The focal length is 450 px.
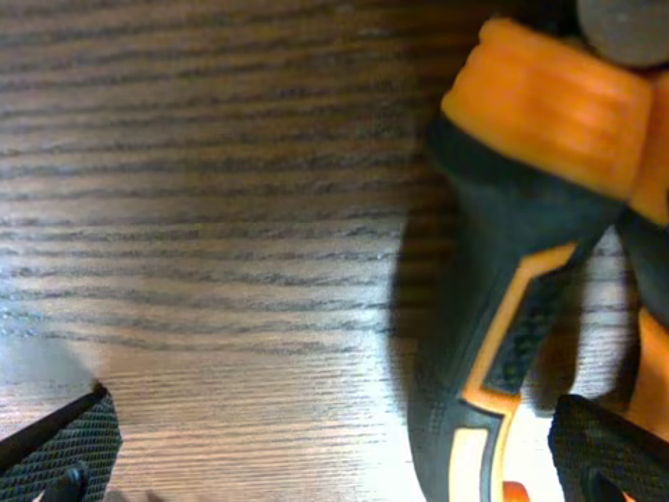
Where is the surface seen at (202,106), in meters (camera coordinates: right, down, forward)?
(-0.018, -0.020, 0.063)

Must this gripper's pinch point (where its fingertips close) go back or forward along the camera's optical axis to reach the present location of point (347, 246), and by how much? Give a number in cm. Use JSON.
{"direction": "back", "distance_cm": 1.9}

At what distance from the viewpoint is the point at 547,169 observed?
48 mm

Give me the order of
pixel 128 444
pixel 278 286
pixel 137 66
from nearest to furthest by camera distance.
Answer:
pixel 137 66, pixel 278 286, pixel 128 444

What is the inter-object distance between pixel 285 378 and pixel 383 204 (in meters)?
0.04

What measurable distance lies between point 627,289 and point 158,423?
0.10 meters

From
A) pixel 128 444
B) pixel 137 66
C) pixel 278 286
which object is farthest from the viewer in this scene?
pixel 128 444

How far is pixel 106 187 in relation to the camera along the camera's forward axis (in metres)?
0.07

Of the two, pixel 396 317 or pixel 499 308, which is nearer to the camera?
pixel 499 308

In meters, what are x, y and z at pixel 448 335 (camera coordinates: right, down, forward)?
(0.017, 0.012, 0.067)

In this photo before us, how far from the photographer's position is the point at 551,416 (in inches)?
4.00

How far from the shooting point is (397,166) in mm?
69

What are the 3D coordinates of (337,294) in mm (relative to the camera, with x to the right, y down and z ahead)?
(1, 8, 82)

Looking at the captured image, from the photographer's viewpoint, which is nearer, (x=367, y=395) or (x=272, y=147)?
(x=272, y=147)

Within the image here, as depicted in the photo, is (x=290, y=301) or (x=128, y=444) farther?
(x=128, y=444)

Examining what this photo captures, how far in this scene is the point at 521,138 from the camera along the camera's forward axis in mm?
49

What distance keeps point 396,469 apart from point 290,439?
2.8 cm

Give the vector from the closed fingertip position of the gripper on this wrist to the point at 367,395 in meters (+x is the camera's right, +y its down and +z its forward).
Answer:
(0.008, -0.004, 0.002)

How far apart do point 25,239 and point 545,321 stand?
82mm

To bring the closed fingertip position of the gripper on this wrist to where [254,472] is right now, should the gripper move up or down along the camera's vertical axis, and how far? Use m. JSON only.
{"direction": "down", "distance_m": 0.020}

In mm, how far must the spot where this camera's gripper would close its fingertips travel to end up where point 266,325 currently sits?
25

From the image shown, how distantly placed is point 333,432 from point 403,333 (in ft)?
0.11

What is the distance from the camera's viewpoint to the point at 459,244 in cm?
6.4

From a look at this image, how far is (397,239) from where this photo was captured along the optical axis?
0.248ft

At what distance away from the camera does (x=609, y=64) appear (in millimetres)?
45

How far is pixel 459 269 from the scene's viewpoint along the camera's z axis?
2.52 inches

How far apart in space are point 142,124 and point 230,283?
0.03m
